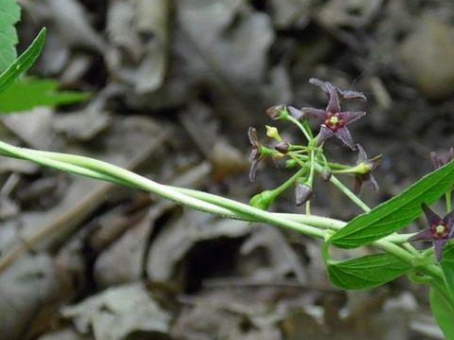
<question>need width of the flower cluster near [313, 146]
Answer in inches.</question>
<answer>~1.4 inches</answer>
